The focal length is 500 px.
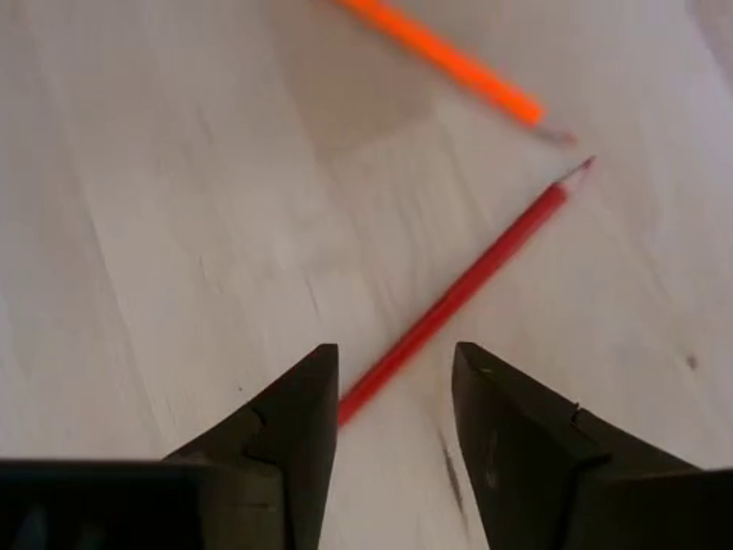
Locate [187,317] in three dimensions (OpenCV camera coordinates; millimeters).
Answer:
(-68, 16, 185)

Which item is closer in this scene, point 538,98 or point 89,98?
point 538,98

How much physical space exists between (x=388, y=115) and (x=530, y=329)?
3.60 inches

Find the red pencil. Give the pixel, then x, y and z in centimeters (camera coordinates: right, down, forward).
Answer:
(474, 283), at (3.7, 0.3, 17.2)

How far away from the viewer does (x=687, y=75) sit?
0.170 meters

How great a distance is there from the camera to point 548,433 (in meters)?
0.066

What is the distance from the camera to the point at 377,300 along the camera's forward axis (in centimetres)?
17.7

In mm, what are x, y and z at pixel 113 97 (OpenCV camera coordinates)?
(-103, -72, 198)

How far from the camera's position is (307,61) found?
7.41 inches

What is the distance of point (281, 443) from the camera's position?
0.205 feet

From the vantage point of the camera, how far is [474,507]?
0.545 ft

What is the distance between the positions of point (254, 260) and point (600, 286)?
0.122 meters

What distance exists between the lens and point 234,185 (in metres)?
0.188

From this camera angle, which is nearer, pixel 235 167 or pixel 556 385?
pixel 556 385

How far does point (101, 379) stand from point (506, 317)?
0.504 ft

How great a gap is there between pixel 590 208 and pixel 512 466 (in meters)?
0.122

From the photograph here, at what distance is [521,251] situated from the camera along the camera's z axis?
0.172 m
